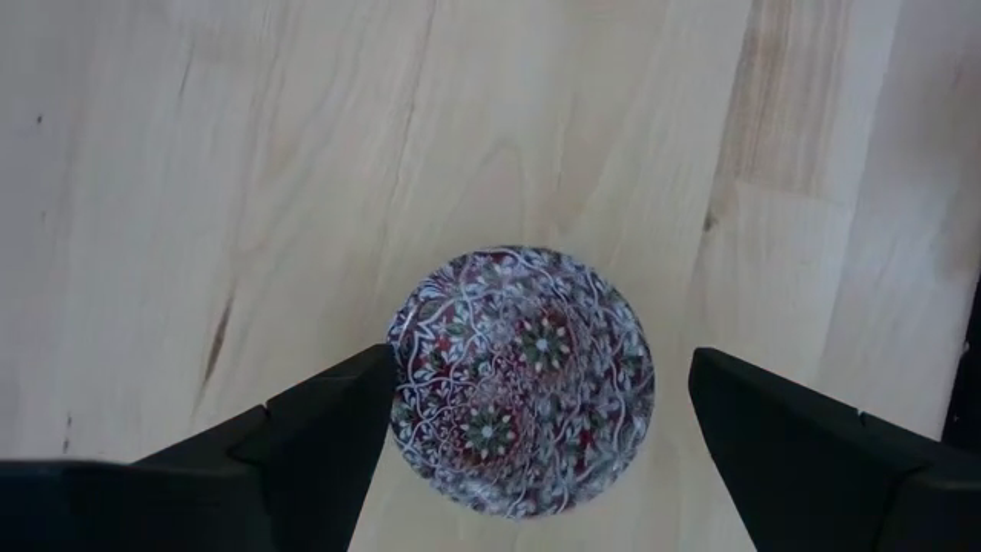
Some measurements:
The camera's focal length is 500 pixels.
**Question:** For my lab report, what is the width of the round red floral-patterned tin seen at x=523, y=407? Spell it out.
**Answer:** fifty-five millimetres

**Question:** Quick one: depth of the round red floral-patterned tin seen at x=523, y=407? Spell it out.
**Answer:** one hundred one millimetres

